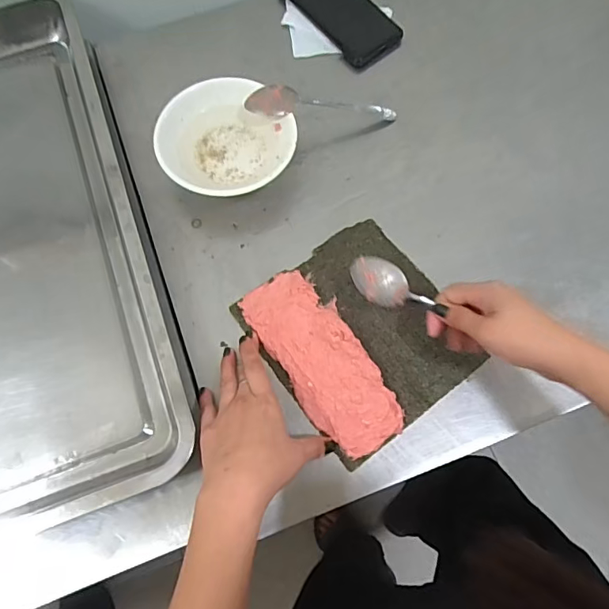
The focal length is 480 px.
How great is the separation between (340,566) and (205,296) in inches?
34.45

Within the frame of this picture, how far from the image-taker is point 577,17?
0.590 meters

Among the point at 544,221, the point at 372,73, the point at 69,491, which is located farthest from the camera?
the point at 372,73

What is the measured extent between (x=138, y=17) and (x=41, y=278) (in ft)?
1.200

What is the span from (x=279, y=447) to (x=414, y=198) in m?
0.307

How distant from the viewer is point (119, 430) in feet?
1.462

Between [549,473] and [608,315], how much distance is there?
0.854 m

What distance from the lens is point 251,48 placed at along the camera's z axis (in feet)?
1.948

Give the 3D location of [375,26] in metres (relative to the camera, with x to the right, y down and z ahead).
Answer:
(0.089, -0.348, 0.600)

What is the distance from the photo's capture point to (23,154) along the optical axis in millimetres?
615

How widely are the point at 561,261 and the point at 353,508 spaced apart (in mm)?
837

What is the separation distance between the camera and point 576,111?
0.542 metres

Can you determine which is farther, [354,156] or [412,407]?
[354,156]

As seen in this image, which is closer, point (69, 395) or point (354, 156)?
point (69, 395)

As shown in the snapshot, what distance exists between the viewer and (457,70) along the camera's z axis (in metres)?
0.581

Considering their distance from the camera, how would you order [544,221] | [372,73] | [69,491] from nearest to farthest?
[69,491], [544,221], [372,73]

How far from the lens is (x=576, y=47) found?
577 millimetres

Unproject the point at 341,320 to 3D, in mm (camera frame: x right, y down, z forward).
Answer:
(35, 16, 461)

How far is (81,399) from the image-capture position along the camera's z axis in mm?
459

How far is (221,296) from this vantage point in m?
0.490

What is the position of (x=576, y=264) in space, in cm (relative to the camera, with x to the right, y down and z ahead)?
(28.5, -4.2, 50.2)

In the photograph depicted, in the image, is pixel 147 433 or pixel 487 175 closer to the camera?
pixel 147 433

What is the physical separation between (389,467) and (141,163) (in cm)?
41.6
